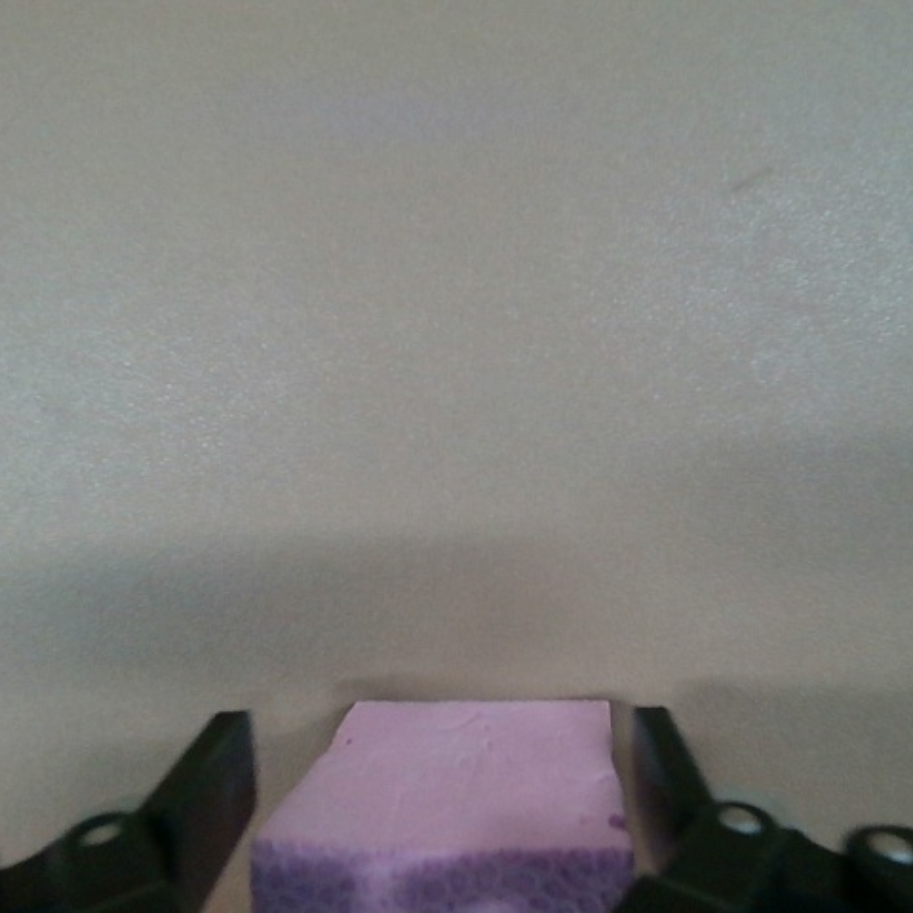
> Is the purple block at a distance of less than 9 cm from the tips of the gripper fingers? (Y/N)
Y
